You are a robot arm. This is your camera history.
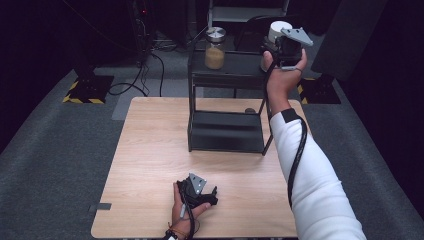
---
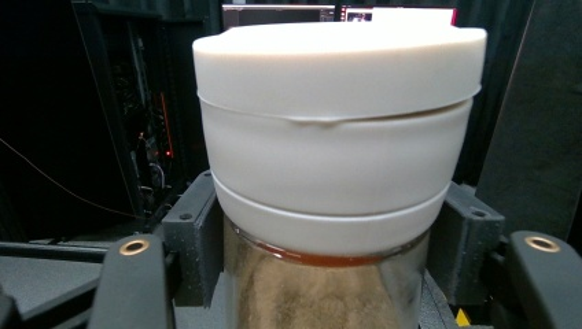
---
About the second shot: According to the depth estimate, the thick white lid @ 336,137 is 5.1 centimetres from the camera.
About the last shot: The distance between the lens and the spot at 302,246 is 6.3 centimetres.
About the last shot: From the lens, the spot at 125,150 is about 137.7 centimetres away.
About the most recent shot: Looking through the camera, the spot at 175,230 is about 7.1 centimetres away.
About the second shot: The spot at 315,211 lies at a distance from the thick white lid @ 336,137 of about 1.6 centimetres.
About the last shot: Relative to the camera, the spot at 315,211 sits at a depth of 5.9 centimetres.
